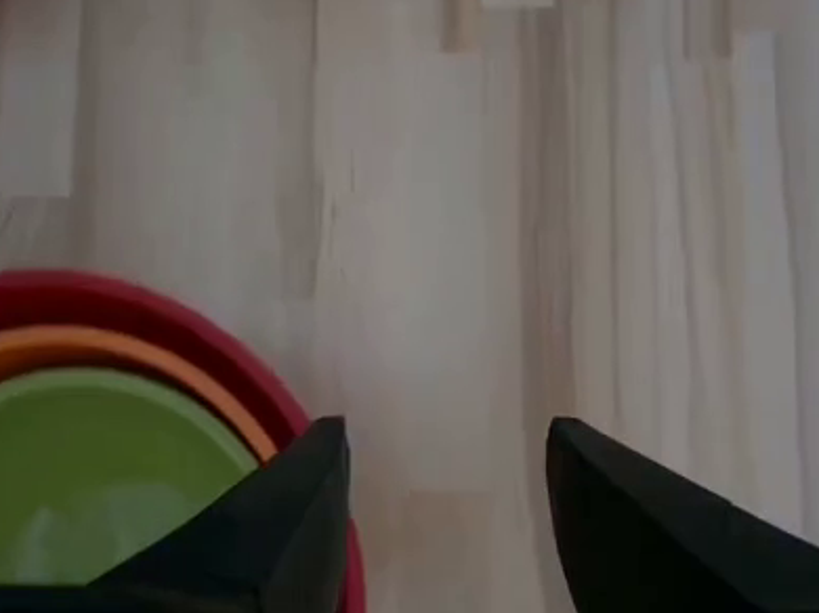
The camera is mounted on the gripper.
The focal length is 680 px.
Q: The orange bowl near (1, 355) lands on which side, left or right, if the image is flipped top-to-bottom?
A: left
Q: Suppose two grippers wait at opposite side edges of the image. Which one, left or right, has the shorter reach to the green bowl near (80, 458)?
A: left
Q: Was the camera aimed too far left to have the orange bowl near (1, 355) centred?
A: no
